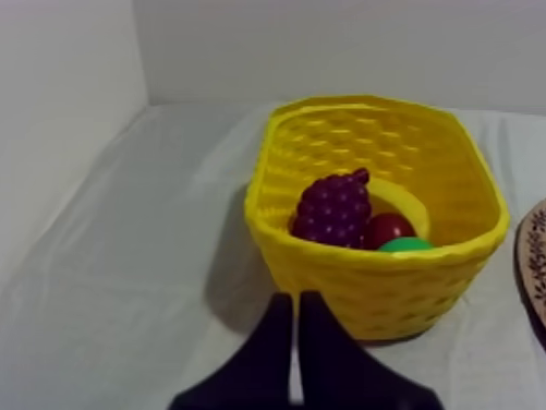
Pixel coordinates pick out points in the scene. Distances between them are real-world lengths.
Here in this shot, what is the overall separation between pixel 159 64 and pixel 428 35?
17.49 inches

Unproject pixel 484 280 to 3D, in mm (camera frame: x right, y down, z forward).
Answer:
(191, 68, 343)

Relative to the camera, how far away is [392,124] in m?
0.421

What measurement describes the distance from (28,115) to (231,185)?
261 millimetres

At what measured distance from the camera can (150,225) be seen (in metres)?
0.457

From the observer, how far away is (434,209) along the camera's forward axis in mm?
380

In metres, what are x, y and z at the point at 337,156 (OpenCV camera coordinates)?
(0.068, -0.052, 0.445)

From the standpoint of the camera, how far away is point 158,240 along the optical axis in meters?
0.434

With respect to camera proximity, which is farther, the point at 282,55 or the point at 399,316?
the point at 282,55

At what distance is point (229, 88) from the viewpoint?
2.253 feet

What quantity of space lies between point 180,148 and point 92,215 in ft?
0.545

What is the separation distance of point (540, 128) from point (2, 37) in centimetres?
74.2

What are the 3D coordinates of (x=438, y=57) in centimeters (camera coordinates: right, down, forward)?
(25.7, -23.1, 59.2)

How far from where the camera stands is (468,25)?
0.552m

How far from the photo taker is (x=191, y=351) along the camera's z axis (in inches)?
12.59

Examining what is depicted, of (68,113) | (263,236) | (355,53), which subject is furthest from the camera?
(355,53)

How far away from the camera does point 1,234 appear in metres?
0.394

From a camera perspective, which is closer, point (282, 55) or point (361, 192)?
point (361, 192)

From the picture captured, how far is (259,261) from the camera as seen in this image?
39.5 cm

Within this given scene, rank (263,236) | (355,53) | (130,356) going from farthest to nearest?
(355,53) > (130,356) > (263,236)

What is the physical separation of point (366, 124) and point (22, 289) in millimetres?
409

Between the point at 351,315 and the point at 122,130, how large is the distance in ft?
1.691

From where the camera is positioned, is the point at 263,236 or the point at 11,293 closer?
the point at 263,236
